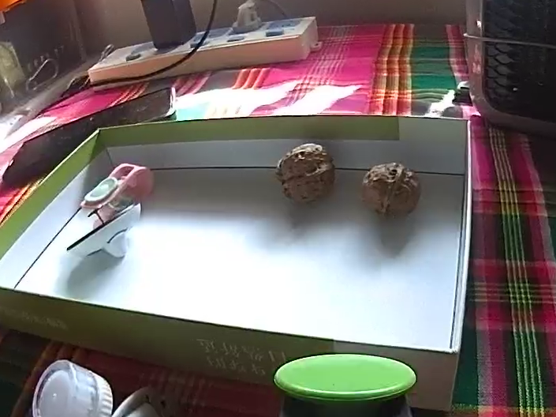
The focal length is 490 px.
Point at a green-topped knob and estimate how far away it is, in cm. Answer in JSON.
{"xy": [340, 376], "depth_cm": 11.0}
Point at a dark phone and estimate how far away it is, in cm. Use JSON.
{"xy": [50, 148], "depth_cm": 34.8}
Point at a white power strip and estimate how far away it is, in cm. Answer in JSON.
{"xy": [278, 40], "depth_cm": 41.6}
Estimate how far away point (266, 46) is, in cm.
42.1
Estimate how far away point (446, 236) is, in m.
0.223
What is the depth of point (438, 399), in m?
0.157
